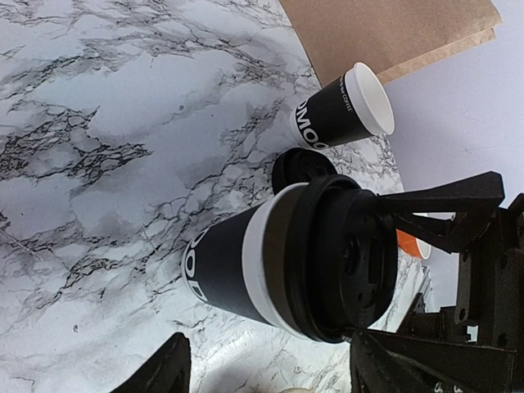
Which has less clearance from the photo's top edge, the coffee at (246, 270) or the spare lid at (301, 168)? the spare lid
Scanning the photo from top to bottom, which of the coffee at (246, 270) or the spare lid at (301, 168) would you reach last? the coffee
